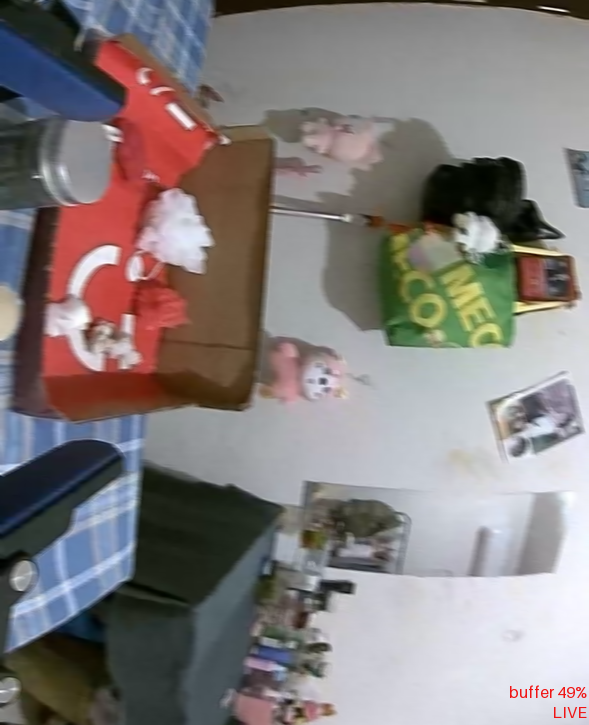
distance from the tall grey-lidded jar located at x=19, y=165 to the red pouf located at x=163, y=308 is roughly 0.30 m
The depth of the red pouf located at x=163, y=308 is 0.50 m.
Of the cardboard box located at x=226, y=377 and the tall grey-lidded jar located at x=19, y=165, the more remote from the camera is the cardboard box.
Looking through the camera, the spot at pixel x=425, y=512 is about 1.34 m away.
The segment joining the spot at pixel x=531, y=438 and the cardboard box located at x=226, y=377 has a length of 1.12 m.
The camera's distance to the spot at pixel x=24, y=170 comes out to 0.21 m.
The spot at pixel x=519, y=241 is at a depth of 1.20 m.
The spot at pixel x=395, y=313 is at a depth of 1.19 m.
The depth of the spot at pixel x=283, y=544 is 1.33 m.
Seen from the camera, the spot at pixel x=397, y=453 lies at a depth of 1.36 m.
